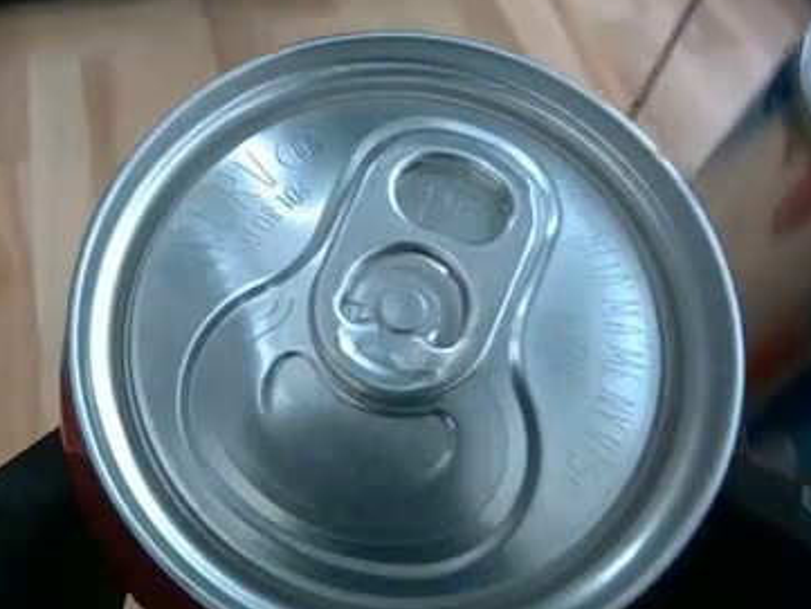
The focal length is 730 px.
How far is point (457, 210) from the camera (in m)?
0.07
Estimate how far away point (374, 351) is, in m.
0.07
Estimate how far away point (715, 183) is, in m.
0.16
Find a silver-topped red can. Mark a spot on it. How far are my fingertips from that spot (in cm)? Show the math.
Where the fingertips would meet: at (379, 433), depth ≈ 10.9 cm
Silver-topped red can: at (401, 380), depth ≈ 6.8 cm
Forward = object depth − fingertip depth = 6.8 − 10.9 = -4.1 cm
Right of the fingertips ≈ -0.2 cm
Down from the fingertips ≈ -1.2 cm
Straight-line distance = √(forward² + right² + down²) = √((-4.1)² + (-0.2)² + (-1.2)²) = 4.3 cm
